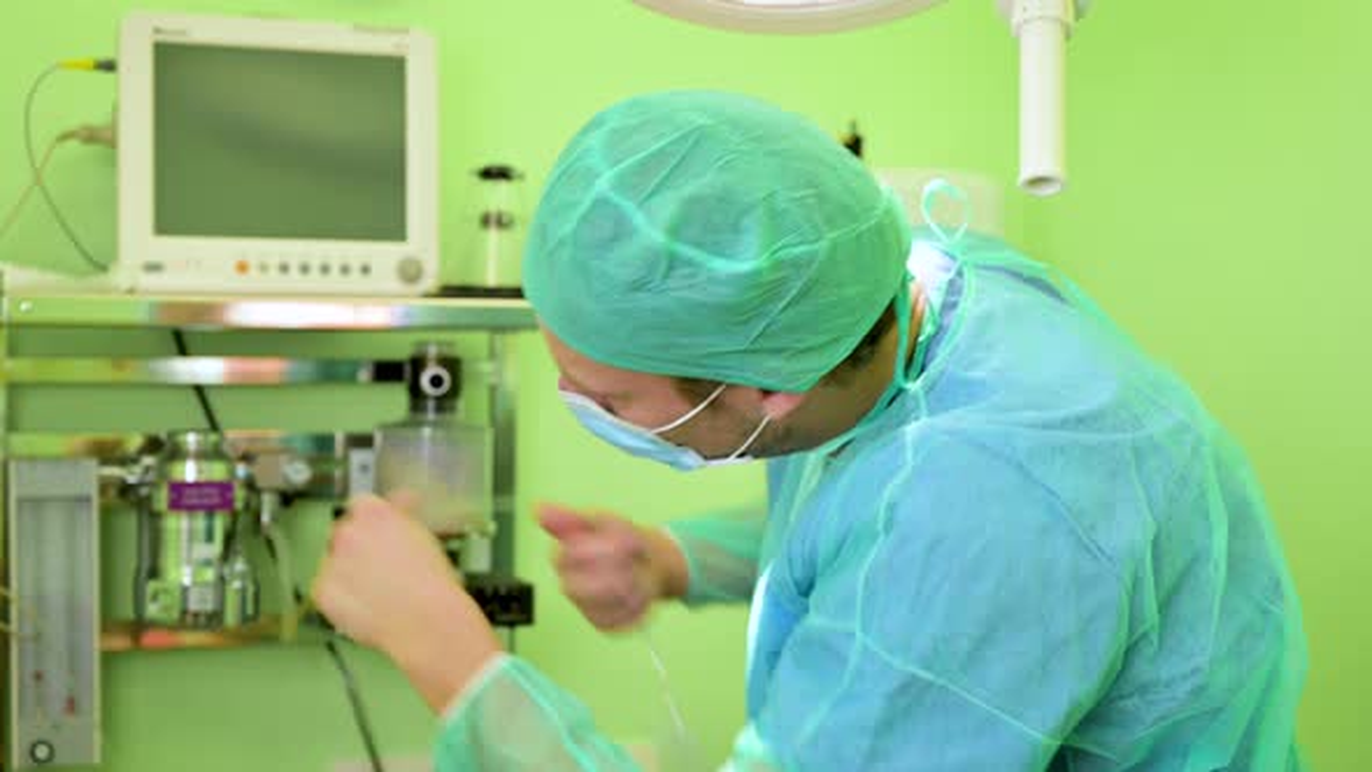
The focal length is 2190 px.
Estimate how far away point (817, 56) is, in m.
2.39
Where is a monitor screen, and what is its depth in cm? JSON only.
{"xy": [277, 143], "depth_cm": 205.7}
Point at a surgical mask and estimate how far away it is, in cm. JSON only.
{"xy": [652, 435], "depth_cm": 153.4}
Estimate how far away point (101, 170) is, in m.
2.18
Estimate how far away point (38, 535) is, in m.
2.10
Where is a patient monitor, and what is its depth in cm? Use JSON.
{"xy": [275, 156], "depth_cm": 205.9}
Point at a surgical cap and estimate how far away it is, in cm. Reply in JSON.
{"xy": [715, 245], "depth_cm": 145.1}
